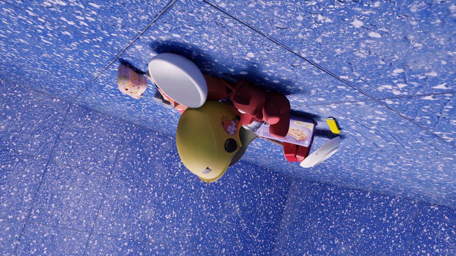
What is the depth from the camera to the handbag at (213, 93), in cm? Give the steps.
Edge pixels: (174, 106), (231, 87)
Real span across the view ≈ 18.5 cm
Apparent span = √((231 − 174)² + (106 − 87)²) = 60 px
Focal length ≈ 330 px
Depth = focal length × real span ÷ apparent span = 330 × 18.5 ÷ 60 = 101.8 cm
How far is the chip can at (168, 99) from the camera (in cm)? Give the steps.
Edge pixels: (156, 87), (186, 108)
Real span across the view ≈ 12.3 cm
Apparent span = √((186 − 156)² + (108 − 87)²) = 37 px
Depth = focal length × real span ÷ apparent span = 330 × 12.3 ÷ 37 = 109.7 cm
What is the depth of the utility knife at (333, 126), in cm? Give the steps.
Edge pixels: (329, 117), (337, 133)
Real span across the view ≈ 6.0 cm
Apparent span = √((337 − 329)² + (133 − 117)²) = 18 px
Depth = focal length × real span ÷ apparent span = 330 × 6.0 ÷ 18 = 110.0 cm
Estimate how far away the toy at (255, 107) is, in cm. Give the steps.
Edge pixels: (221, 80), (290, 105)
Real span across the view ≈ 19.9 cm
Apparent span = √((290 − 221)² + (105 − 80)²) = 73 px
Depth = focal length × real span ÷ apparent span = 330 × 19.9 ÷ 73 = 90.0 cm
